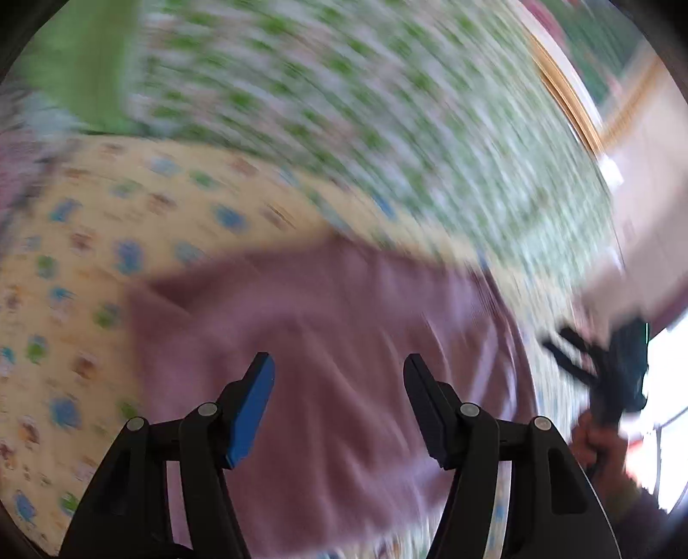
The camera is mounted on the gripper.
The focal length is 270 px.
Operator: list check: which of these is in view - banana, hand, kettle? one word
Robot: Hand
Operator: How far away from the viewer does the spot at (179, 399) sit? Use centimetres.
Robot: 15.7 cm or so.
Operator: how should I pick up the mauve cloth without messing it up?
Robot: Pinch it near an edge and lift slowly so it doesn't bunch up.
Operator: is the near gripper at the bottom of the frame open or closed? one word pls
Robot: Open
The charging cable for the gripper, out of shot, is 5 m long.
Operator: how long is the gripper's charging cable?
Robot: 5 m
